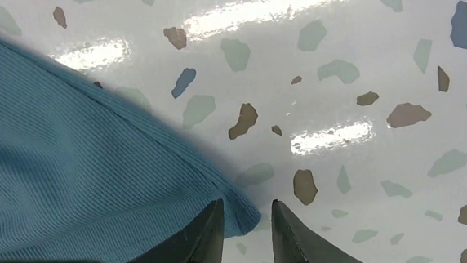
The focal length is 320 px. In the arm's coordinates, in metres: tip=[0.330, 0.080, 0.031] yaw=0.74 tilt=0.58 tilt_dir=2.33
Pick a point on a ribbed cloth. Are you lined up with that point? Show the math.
Ribbed cloth: pixel (88, 179)
Going straight down, the gripper lands at: (247, 193)
Offset right in the image ≈ -0.076 m
Offset up in the image ≈ 0.011 m
Image right, in the arm's axes = (cos(yaw), sin(yaw)) = (cos(0.74), sin(0.74)) = (0.738, 0.674)
Image up, in the arm's axes = (-sin(yaw), cos(yaw)) = (-0.674, 0.738)
Move = offset right × image right + offset up × image up = -0.076 × (0.738, 0.674) + 0.011 × (-0.674, 0.738) = (-0.064, -0.043) m
Goal = tip + move = (0.330, 0.080) + (-0.064, -0.043) = (0.266, 0.037) m
Distance to move = √((-0.064)² + (-0.043)²) = 0.077 m
Lined up (within 0.02 m)? 0.077 ≥ 0.02, so no
